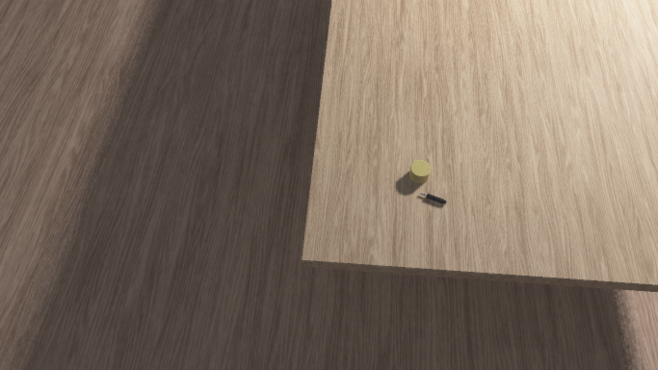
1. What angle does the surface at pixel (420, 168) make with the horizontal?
0°.
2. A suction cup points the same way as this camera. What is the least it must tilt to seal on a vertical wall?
59°.
